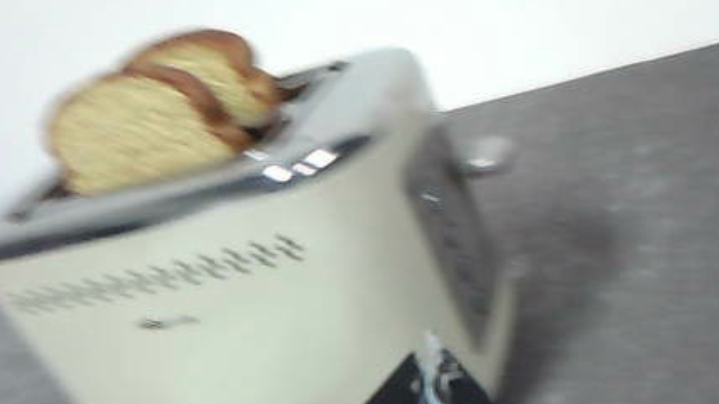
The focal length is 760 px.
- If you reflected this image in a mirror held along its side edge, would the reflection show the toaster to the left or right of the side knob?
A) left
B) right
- B
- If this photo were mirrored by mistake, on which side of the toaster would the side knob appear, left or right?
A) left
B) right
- A
